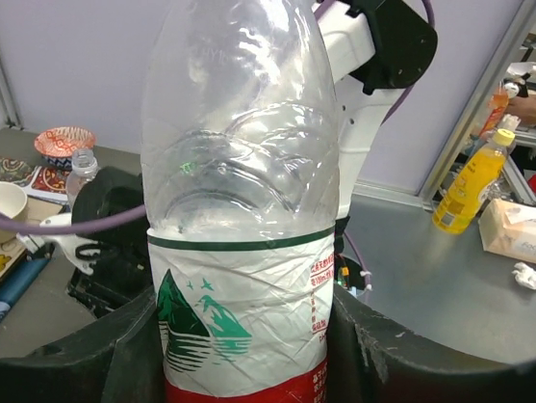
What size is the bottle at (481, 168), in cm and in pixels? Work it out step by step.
True span ≈ 21.8 cm
Endpoints: (444, 231), (505, 130)
Span in the image = √((505 − 444)² + (231 − 130)²) = 118 px
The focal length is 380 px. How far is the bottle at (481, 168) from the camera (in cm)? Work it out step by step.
Distance from the camera = focal length × true span ÷ span in the image = 380 × 21.8 ÷ 118 = 70.2 cm
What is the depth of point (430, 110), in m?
0.744
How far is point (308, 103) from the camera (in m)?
0.094
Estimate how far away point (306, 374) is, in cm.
9.8
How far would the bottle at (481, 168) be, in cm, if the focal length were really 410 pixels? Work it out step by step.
Distance from the camera = focal length × true span ÷ span in the image = 410 × 21.8 ÷ 118 = 75.7 cm
